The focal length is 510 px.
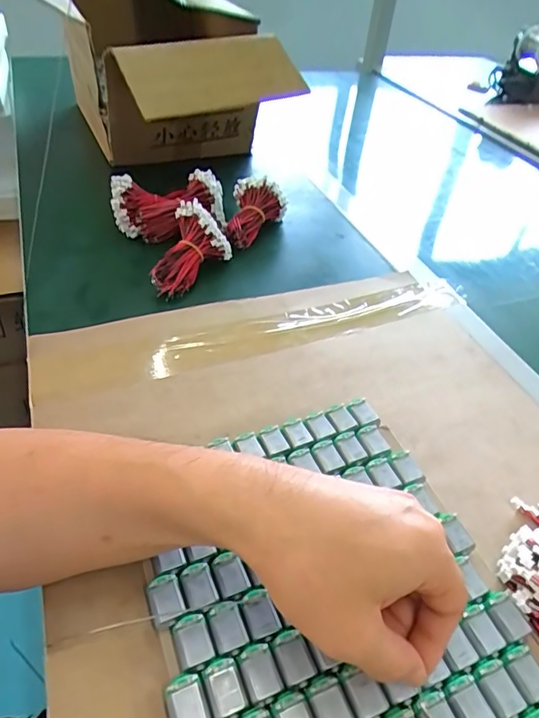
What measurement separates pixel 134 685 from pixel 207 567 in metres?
0.069

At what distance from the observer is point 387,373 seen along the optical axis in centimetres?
45.8

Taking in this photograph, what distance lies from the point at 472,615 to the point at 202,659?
0.512 ft

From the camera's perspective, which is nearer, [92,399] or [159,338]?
[92,399]

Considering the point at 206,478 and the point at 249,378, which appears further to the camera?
the point at 249,378

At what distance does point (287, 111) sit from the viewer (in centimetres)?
113.2

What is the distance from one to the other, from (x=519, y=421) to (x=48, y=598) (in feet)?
1.231

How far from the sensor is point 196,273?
53.9 cm

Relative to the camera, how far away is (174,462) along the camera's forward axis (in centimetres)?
24.9

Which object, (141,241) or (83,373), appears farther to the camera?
(141,241)

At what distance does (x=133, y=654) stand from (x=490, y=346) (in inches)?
16.14

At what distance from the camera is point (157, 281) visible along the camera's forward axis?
0.509 metres

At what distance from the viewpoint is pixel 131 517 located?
254mm

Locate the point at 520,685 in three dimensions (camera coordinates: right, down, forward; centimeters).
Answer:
(13.3, 17.3, 26.9)

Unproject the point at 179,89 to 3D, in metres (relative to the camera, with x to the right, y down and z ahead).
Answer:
(-0.096, -0.287, 0.538)

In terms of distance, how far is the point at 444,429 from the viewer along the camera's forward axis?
0.415 metres

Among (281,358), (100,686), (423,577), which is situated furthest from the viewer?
(281,358)

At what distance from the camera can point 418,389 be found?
448mm

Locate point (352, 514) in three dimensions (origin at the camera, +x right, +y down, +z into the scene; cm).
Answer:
(3.8, 7.1, 23.0)

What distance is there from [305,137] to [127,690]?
1262mm

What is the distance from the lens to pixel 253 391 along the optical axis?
431 millimetres

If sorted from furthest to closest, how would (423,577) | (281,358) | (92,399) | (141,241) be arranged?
(141,241) → (281,358) → (92,399) → (423,577)

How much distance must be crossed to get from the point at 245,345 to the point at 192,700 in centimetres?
28.6
